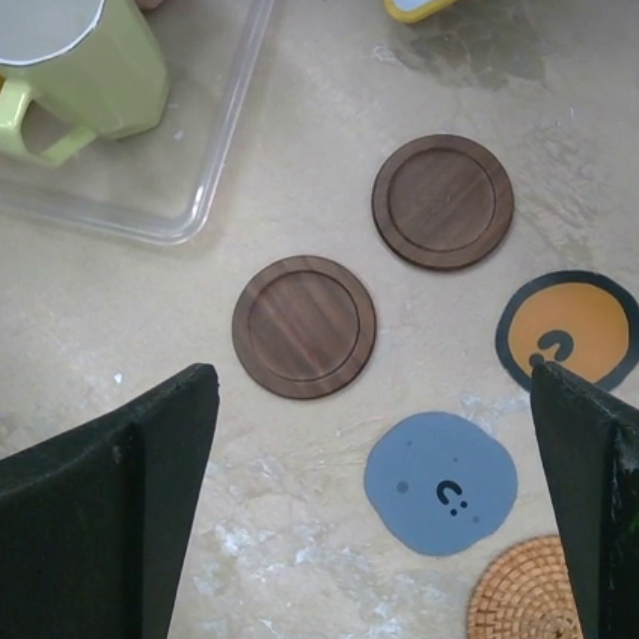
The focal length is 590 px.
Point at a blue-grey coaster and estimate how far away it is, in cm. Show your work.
Position in the image: (439, 480)
Opposite edges: (389, 431), (490, 533)
Size in the image = sqrt((490 - 389)^2 + (533 - 431)^2) = 144 px
Real size: about 8.5 cm
Depth = focal length * real size / size in the image = 590 * 8.5 / 144 = 34.8 cm
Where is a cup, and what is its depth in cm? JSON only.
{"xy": [44, 9], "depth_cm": 33.0}
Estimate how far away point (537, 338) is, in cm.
36.8
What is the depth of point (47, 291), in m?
0.384
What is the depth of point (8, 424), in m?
0.373
